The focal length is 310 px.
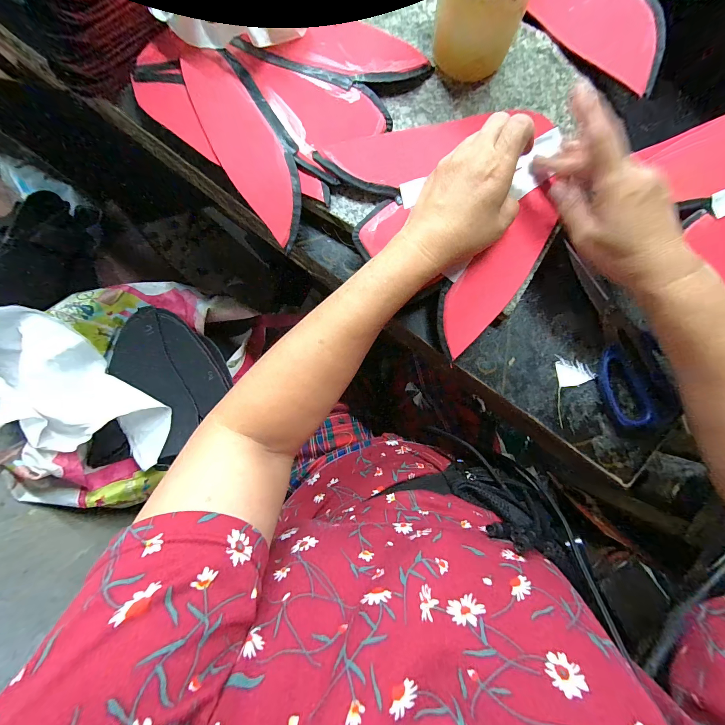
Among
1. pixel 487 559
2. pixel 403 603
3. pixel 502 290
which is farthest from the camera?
pixel 502 290

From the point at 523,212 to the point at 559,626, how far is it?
0.32m

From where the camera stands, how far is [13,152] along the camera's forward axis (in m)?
0.55

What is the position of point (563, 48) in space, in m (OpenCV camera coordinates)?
(0.204, -0.318, 0.310)

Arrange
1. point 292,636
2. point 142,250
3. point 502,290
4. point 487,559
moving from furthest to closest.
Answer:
point 142,250
point 502,290
point 487,559
point 292,636

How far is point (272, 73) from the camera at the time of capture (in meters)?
0.29

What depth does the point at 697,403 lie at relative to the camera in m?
0.24

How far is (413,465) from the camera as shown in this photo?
1.223ft

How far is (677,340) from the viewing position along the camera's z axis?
0.23 m

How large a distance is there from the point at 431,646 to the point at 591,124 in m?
0.36

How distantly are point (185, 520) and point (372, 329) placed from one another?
7.00 inches

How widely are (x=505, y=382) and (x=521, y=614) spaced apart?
0.592 ft

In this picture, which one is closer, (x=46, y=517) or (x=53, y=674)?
(x=53, y=674)

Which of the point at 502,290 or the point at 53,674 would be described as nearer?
the point at 53,674

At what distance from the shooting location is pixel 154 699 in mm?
120

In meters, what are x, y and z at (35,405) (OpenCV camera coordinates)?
(-0.436, 0.058, 0.407)

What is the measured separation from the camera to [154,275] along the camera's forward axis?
0.58m

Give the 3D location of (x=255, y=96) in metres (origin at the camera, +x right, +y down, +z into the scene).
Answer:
(-0.102, -0.255, 0.293)

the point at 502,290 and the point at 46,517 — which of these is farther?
the point at 46,517

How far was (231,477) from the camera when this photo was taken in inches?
7.91

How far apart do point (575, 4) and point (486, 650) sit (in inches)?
21.68

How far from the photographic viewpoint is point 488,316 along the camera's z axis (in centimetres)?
29.0

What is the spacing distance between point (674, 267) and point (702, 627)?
9.36 inches
